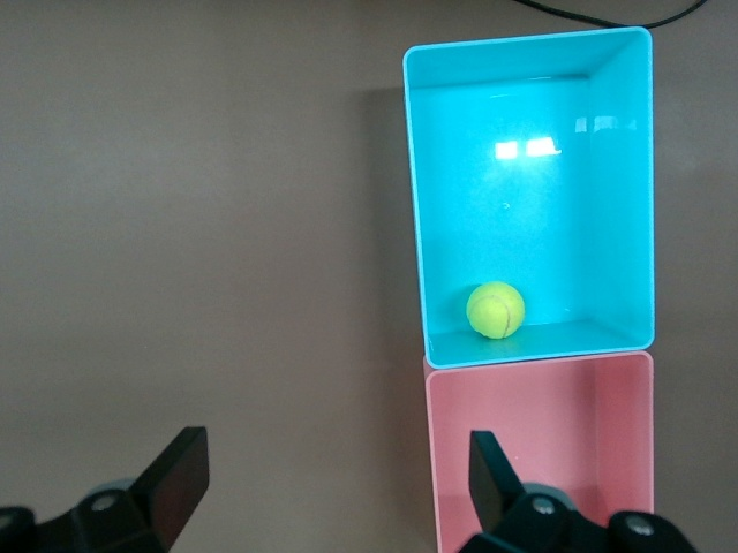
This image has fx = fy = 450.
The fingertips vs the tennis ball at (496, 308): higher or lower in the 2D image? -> The fingertips are lower in the 2D image.
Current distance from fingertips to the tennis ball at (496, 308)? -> I'd put it at 369 mm.
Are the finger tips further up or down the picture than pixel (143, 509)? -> The finger tips are further up in the picture.
